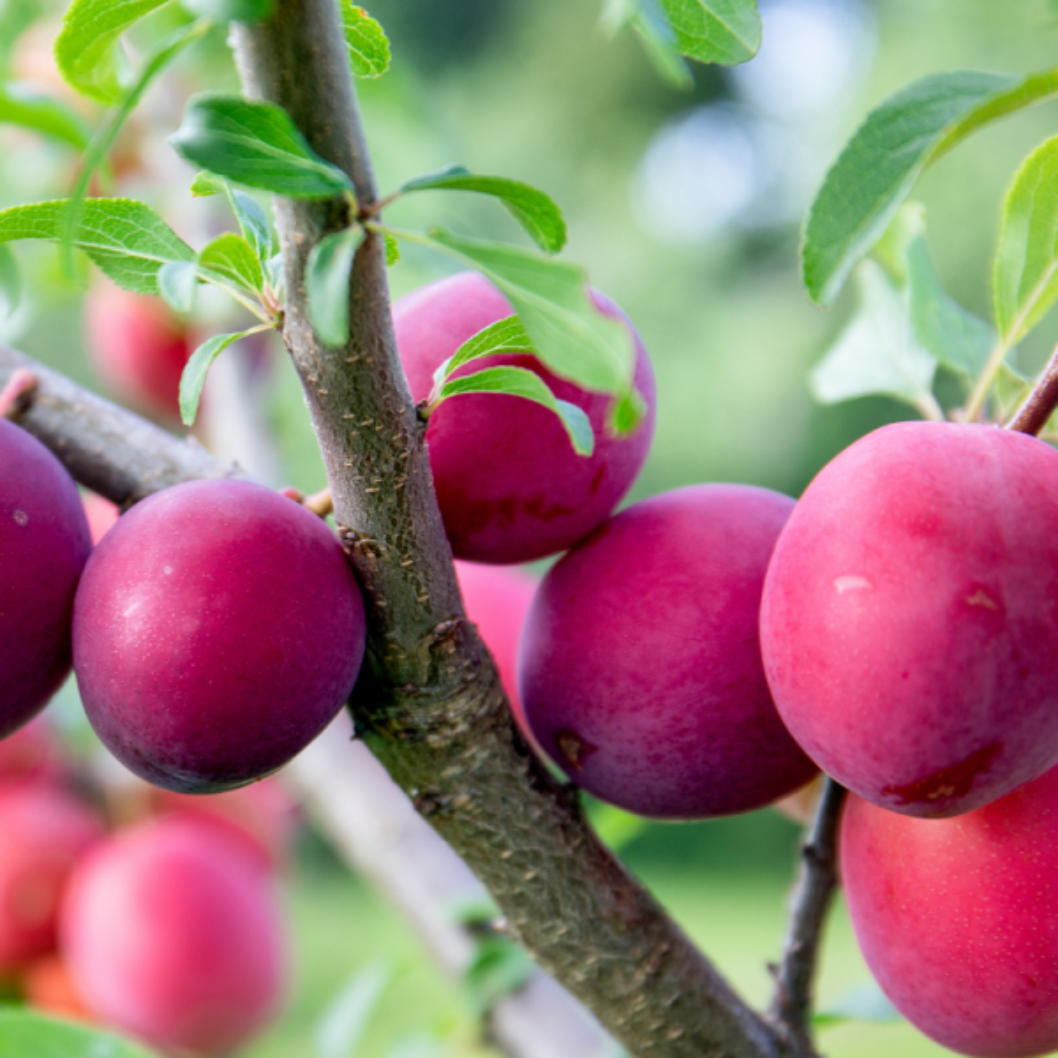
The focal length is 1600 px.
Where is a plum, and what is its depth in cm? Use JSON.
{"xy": [665, 658], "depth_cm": 24.6}
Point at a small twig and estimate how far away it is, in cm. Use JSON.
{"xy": [806, 924], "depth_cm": 27.3}
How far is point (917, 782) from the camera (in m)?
0.213
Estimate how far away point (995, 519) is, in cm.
21.0
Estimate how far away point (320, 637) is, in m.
0.216
